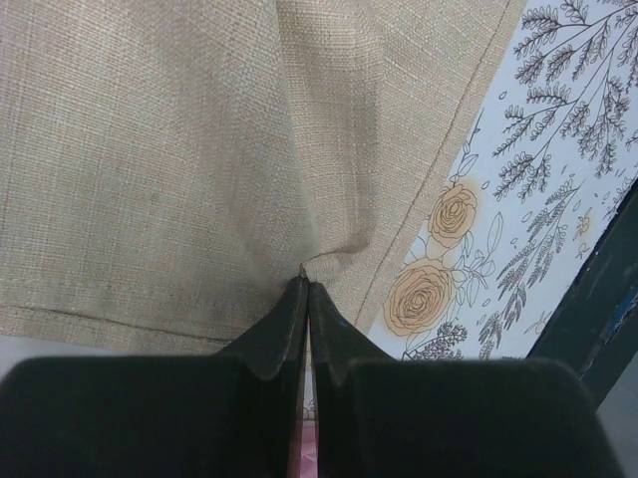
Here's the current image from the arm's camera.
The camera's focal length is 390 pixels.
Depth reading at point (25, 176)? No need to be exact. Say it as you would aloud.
ten centimetres
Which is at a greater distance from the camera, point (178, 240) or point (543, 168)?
point (543, 168)
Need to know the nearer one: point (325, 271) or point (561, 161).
point (325, 271)
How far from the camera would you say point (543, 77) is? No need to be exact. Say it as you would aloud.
sixteen centimetres
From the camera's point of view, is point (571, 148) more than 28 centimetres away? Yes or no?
no
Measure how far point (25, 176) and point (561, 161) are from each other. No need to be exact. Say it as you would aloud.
twenty-two centimetres
